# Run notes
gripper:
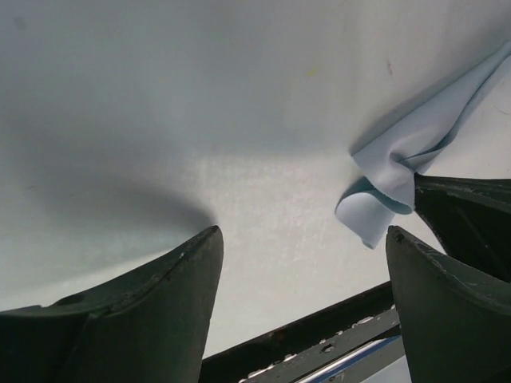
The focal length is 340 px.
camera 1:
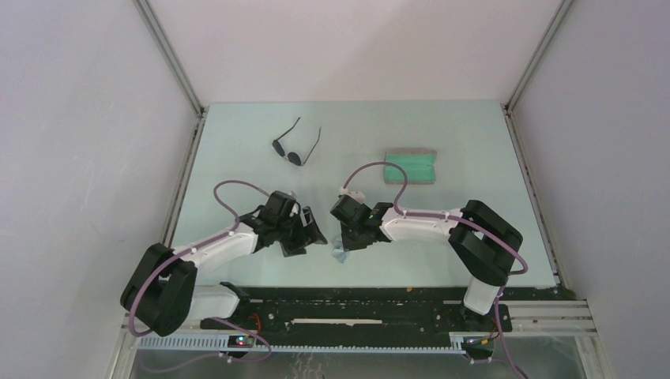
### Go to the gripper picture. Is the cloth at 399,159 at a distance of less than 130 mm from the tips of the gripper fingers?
yes

